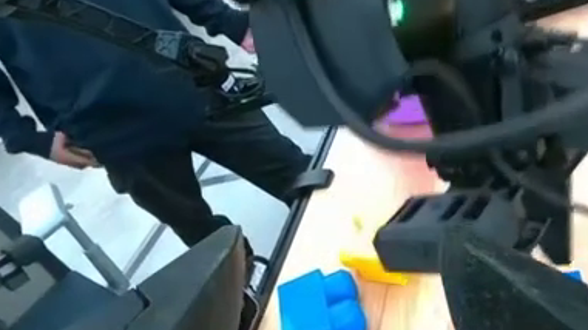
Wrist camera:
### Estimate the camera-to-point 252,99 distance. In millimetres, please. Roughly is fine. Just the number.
824

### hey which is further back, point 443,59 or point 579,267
point 579,267

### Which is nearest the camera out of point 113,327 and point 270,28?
point 113,327

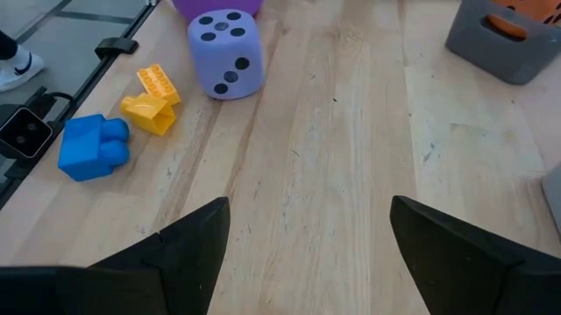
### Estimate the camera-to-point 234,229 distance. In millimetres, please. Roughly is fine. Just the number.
274

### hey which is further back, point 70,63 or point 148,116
point 70,63

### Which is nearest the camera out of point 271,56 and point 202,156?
point 202,156

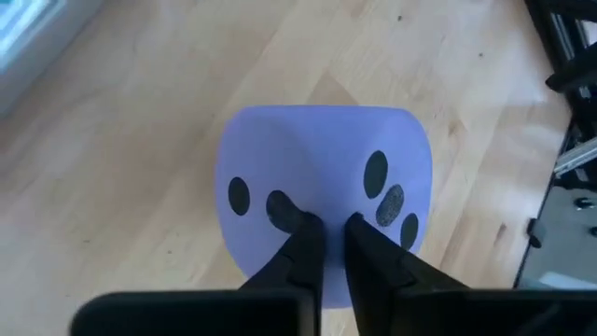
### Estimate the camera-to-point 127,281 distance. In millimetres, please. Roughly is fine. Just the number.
166

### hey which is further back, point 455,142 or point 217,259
point 455,142

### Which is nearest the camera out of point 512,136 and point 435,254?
point 435,254

